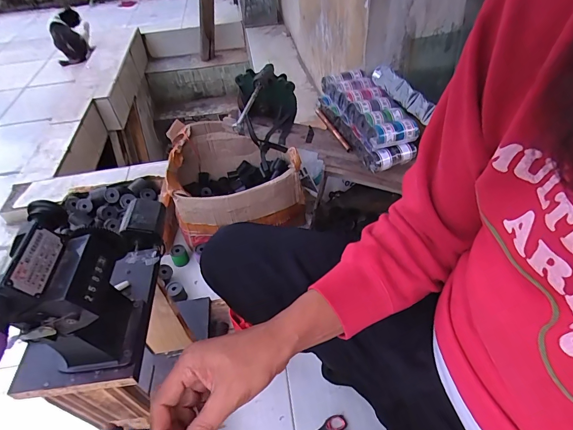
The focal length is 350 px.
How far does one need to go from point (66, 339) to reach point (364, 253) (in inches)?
13.43

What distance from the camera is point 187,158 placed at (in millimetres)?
1063

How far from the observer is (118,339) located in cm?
42.8

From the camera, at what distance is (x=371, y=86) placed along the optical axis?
80.5 centimetres

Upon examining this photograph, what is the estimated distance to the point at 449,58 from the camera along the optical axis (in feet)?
2.81

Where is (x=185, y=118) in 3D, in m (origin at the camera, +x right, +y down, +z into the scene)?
(-0.705, -0.673, 2.483)

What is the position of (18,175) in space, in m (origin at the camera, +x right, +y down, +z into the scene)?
(-1.004, -0.145, 1.336)

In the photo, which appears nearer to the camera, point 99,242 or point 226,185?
point 99,242

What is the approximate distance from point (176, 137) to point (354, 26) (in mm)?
579

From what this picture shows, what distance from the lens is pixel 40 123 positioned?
5.721 feet

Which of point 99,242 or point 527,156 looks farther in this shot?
point 99,242

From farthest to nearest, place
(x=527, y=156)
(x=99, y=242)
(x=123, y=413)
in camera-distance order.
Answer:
(x=123, y=413) > (x=99, y=242) > (x=527, y=156)

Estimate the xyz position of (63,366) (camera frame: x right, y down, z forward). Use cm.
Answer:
(-27.1, 18.4, 43.3)

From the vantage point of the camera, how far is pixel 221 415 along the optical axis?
0.33 m

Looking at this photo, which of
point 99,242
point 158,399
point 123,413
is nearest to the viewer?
point 158,399

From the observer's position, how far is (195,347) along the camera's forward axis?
354 mm

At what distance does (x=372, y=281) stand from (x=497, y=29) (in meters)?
0.27

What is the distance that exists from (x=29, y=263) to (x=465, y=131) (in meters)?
0.41

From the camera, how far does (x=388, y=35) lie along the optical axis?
80.9 centimetres

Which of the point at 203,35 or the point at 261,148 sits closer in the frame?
the point at 261,148

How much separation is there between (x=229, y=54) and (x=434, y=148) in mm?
2554

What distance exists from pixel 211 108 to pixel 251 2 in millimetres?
729

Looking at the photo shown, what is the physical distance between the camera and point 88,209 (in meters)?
1.05
